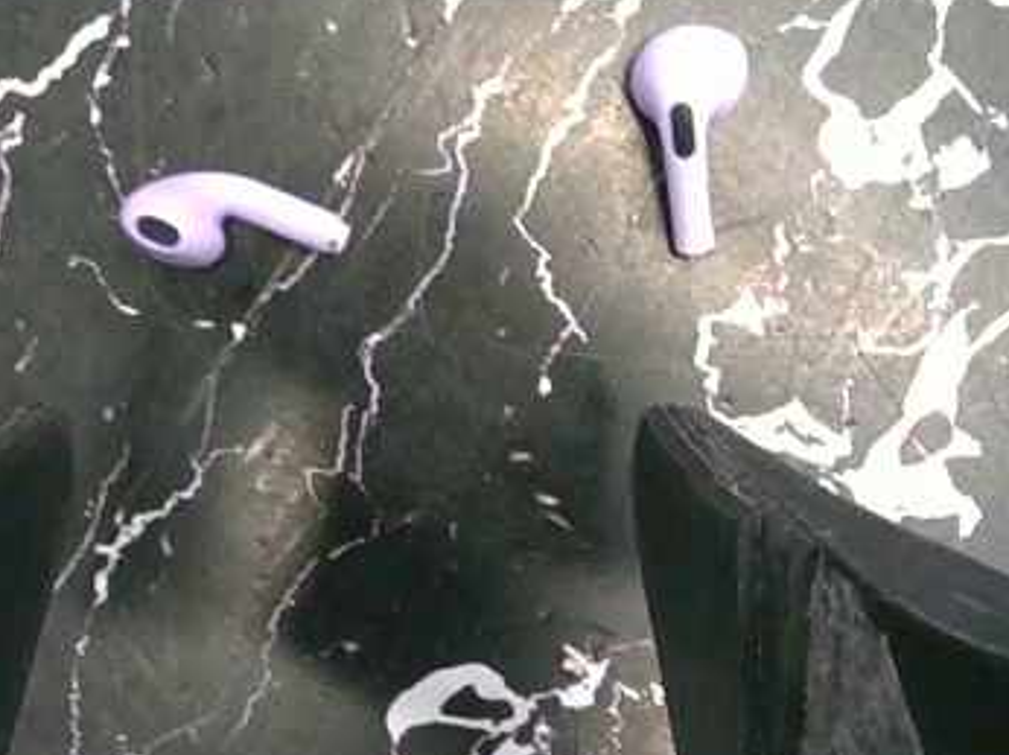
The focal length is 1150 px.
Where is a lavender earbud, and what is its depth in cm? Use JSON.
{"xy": [173, 220], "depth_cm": 16.2}
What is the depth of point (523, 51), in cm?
17.3
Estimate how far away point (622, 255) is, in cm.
17.4
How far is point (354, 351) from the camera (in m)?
0.18
